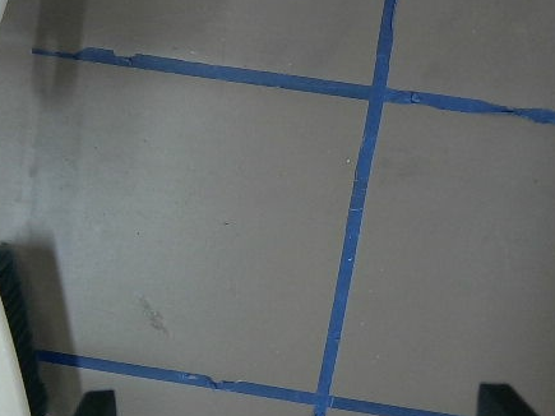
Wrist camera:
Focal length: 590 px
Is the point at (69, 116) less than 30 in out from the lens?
Yes
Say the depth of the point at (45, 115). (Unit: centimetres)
About 42.9 cm.
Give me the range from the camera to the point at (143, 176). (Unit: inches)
Roughly 17.2 in.
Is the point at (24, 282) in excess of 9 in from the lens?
Yes
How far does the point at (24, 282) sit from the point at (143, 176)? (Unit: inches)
Just about 5.1 in.
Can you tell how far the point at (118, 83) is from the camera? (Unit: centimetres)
Somewhere near 42.3 cm.
